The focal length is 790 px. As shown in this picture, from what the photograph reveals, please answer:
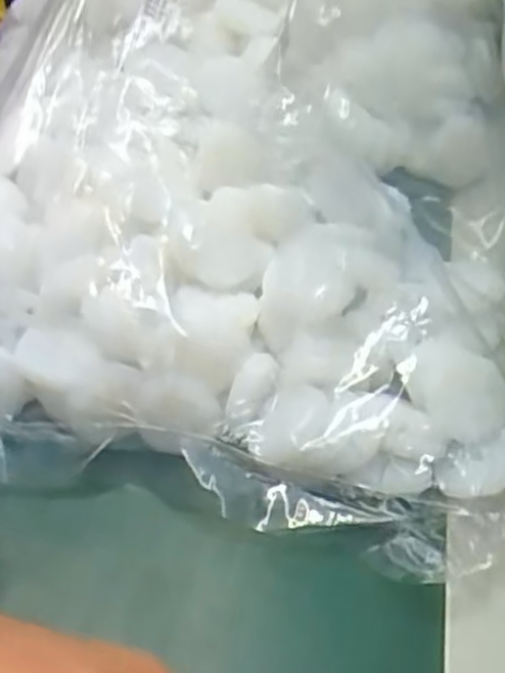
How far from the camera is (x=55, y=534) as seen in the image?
32.2 cm

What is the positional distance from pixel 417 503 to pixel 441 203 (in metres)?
0.215

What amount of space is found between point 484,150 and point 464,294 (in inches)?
3.59

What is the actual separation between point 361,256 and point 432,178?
0.105 meters

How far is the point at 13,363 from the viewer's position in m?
0.337

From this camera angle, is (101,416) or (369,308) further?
(369,308)

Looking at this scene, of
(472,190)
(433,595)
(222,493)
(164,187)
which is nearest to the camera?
(433,595)

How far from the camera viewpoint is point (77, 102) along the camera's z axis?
39.3cm

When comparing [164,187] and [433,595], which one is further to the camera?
[164,187]

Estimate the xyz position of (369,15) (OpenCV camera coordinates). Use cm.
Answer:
(6.4, -17.5, 47.7)

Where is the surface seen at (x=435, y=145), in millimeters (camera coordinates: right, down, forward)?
(100, -101, 459)

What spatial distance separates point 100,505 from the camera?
12.92 inches

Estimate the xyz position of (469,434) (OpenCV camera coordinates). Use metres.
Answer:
(0.088, 0.041, 0.322)

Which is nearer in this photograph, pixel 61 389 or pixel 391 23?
pixel 61 389

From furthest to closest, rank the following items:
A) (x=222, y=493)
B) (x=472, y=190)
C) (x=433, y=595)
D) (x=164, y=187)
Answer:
1. (x=472, y=190)
2. (x=164, y=187)
3. (x=222, y=493)
4. (x=433, y=595)

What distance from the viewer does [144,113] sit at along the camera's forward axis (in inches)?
16.06

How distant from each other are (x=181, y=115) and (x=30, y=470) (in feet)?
0.624

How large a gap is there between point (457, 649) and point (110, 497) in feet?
0.504

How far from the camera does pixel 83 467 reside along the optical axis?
1.093ft

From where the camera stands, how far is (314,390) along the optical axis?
32.9 centimetres

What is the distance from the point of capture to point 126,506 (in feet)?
1.076

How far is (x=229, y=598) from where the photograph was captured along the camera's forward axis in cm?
30.5

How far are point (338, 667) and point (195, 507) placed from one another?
0.087m
